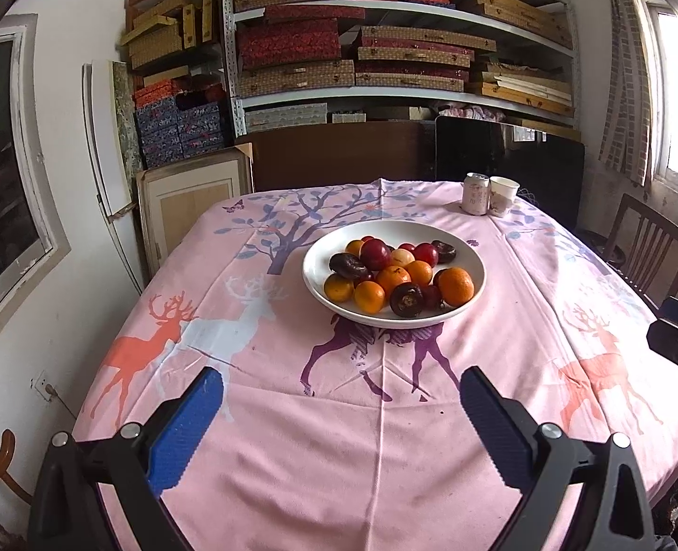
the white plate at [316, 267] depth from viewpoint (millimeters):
426
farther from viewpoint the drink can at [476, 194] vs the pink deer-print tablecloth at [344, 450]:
drink can
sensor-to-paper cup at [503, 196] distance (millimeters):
578
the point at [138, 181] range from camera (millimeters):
1212
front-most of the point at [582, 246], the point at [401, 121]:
point at [582, 246]
